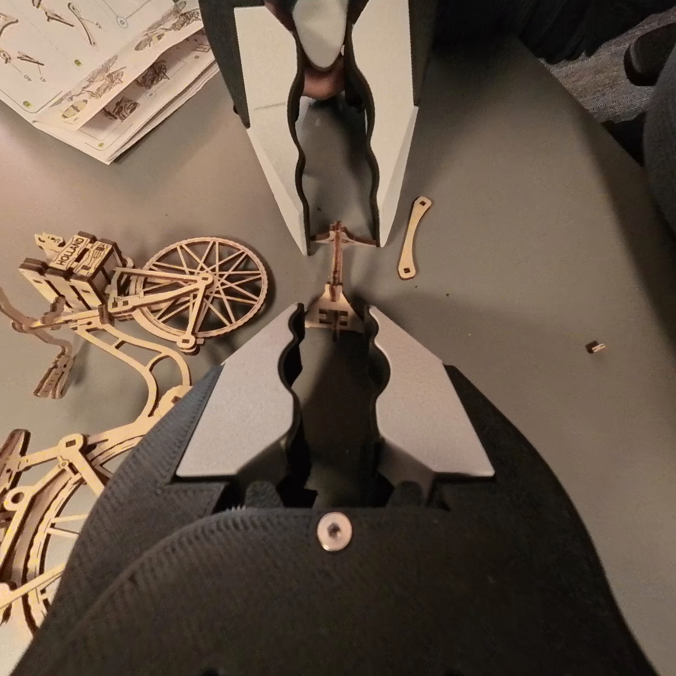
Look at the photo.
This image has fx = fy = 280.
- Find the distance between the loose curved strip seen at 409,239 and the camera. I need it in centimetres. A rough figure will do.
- approximately 17 cm
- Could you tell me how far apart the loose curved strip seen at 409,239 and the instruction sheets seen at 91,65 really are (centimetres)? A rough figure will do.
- approximately 29 cm
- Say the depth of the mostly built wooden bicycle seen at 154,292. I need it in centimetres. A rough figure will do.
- approximately 15 cm
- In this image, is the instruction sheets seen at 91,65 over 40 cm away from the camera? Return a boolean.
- false
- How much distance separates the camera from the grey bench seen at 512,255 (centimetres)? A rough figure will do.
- approximately 16 cm
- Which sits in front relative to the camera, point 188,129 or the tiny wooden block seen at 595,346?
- the tiny wooden block seen at 595,346
